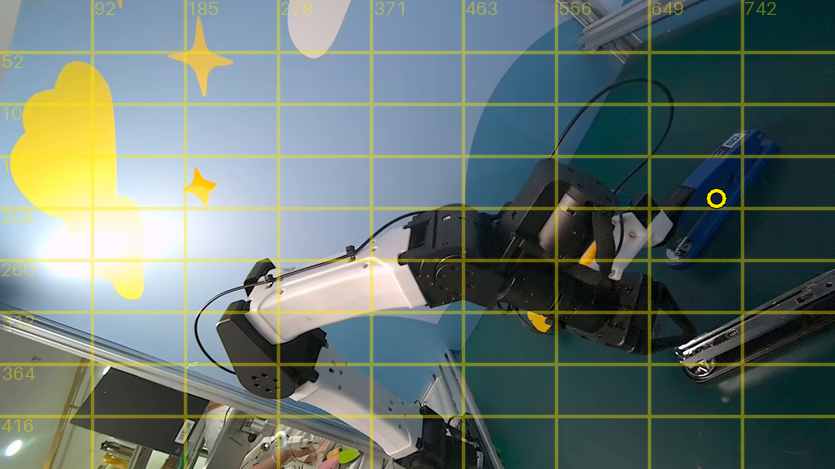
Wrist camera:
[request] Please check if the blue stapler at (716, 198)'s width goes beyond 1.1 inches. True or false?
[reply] True
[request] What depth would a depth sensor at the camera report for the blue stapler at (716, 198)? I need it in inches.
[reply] About 15.8 inches
